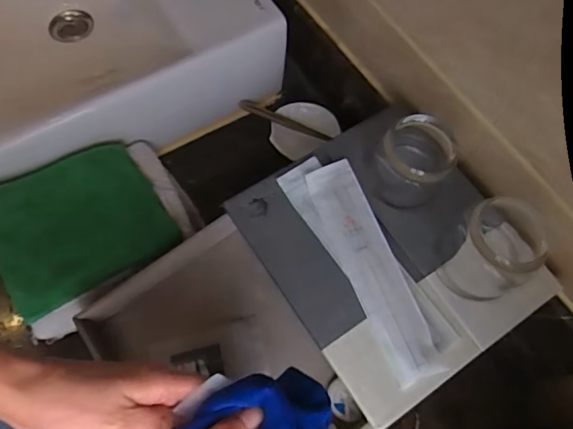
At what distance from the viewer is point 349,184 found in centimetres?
48.7

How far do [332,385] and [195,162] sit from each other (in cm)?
35.6

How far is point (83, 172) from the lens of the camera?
538 mm

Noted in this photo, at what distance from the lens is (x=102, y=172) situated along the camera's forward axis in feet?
1.77

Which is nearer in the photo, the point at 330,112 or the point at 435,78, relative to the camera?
the point at 435,78

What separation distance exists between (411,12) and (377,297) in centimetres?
29.3

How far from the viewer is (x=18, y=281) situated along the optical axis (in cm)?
47.8

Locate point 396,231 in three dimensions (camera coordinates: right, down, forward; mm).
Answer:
(110, 17, 482)

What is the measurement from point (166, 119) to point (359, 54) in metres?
0.26

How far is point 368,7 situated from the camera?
21.73 inches

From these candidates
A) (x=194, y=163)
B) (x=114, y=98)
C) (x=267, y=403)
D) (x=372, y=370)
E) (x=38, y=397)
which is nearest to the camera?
(x=38, y=397)

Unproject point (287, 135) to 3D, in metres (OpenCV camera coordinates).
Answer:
(0.001, -0.109, 0.668)

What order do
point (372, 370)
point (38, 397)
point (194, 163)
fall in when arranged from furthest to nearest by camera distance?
point (194, 163) > point (372, 370) > point (38, 397)

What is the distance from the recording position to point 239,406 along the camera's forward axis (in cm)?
29.6

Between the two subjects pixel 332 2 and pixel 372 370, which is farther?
pixel 332 2

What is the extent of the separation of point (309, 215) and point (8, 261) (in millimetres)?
302

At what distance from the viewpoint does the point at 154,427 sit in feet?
0.96

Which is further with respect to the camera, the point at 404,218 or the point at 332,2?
the point at 332,2

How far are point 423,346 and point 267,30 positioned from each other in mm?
412

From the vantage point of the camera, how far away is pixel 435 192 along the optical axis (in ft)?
1.61

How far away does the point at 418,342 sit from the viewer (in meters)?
0.42

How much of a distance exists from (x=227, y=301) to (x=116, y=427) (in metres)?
0.24

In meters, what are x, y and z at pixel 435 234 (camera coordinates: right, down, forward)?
(0.147, 0.020, 0.479)
